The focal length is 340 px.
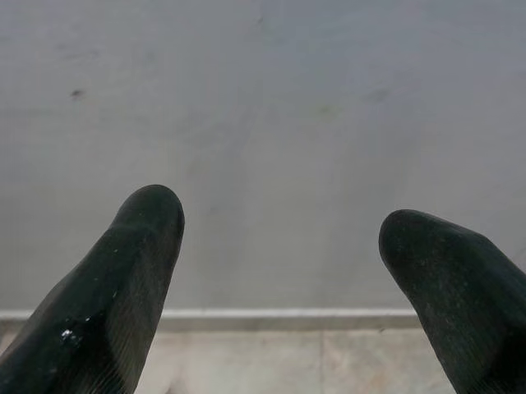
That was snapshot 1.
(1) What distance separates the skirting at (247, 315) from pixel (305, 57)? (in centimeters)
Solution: 64.5 centimetres
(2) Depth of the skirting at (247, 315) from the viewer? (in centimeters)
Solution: 84.0 centimetres
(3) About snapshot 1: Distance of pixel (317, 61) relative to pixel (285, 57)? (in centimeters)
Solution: 4.1 centimetres
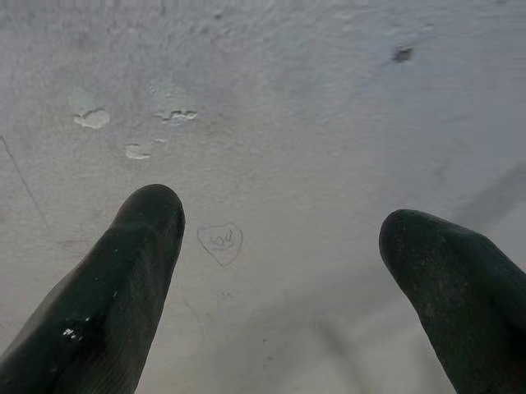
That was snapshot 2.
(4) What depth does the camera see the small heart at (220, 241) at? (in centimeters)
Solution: 21.8 centimetres
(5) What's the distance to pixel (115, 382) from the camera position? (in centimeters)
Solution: 6.2 centimetres
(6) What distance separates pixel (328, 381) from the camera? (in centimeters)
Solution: 37.5 centimetres
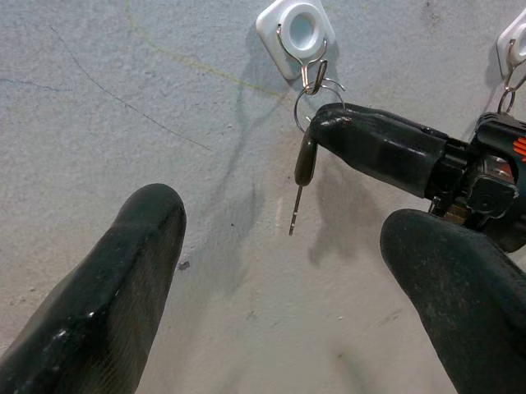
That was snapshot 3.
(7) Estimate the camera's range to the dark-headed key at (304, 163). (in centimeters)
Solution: 20.4 centimetres
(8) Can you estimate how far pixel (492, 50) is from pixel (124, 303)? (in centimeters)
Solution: 33.6 centimetres
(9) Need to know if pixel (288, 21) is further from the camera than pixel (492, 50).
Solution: no
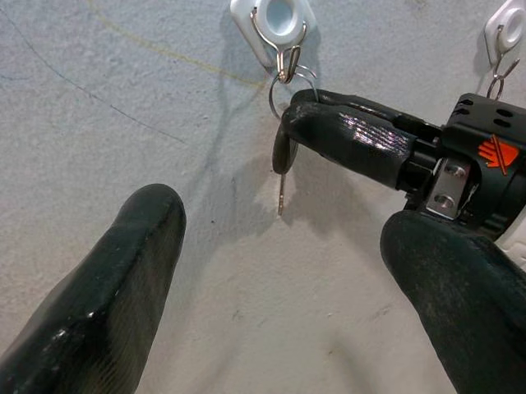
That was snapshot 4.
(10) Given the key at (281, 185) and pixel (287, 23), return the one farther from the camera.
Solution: the key at (281, 185)
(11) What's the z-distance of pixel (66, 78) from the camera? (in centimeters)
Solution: 15.5 centimetres
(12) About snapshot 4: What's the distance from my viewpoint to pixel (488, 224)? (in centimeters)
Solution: 13.2 centimetres
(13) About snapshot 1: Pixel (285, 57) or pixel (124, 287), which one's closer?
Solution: pixel (124, 287)
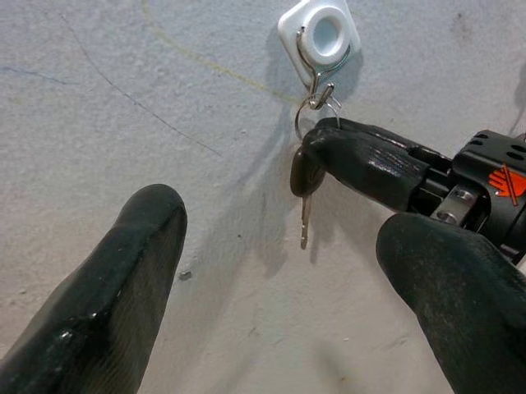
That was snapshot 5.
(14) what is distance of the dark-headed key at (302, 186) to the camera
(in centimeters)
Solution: 20.9 centimetres
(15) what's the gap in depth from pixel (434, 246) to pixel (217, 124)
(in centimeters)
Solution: 10.7 centimetres
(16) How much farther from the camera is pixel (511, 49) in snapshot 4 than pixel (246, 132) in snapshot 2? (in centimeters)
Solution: 11.3 centimetres
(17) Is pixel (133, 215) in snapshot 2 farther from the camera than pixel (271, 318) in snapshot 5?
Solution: no
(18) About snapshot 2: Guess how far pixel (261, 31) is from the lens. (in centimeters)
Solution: 13.8 centimetres
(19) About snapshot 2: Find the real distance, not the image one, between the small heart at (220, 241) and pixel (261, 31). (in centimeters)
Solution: 12.9 centimetres
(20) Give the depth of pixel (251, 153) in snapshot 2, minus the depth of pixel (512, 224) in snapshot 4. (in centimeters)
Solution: 4.7 centimetres
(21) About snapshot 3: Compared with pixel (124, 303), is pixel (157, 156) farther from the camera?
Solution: yes
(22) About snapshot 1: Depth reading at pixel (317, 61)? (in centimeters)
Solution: 41.4 centimetres
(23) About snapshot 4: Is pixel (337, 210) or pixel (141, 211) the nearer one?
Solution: pixel (141, 211)
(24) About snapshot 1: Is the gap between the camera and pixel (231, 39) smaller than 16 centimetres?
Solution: no
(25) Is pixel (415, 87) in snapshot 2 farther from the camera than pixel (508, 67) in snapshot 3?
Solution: no
